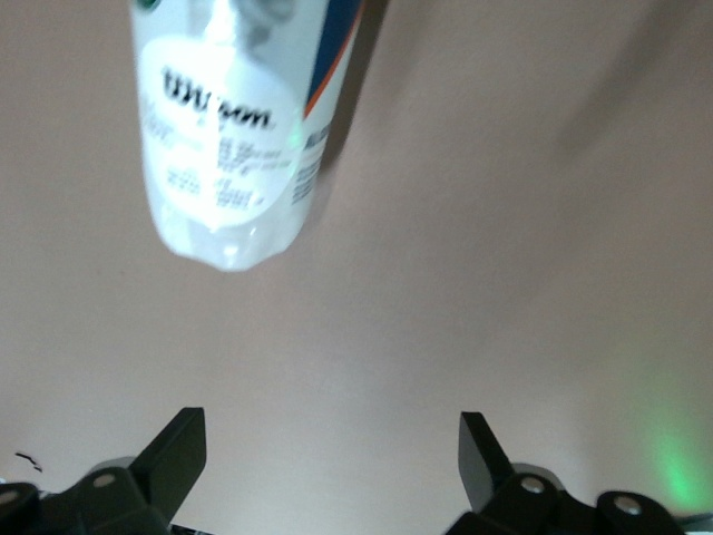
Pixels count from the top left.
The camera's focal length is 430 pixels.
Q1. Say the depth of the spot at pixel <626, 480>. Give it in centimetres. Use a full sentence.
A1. Relative to the camera, the spot at pixel <626, 480> sits at a depth of 41.7 centimetres.

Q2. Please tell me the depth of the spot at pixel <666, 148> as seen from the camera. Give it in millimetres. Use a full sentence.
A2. In this image, the depth of the spot at pixel <666, 148> is roughly 189 millimetres.

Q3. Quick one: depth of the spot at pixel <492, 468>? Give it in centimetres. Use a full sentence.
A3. The spot at pixel <492, 468> has a depth from the camera of 10.8 centimetres.

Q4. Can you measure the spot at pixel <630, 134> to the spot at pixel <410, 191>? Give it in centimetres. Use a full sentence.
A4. The segment joining the spot at pixel <630, 134> and the spot at pixel <410, 191> has a length of 10.2 centimetres.

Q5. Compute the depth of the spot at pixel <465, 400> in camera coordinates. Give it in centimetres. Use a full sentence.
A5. The depth of the spot at pixel <465, 400> is 36.3 centimetres.

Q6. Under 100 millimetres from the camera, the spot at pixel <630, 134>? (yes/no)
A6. no

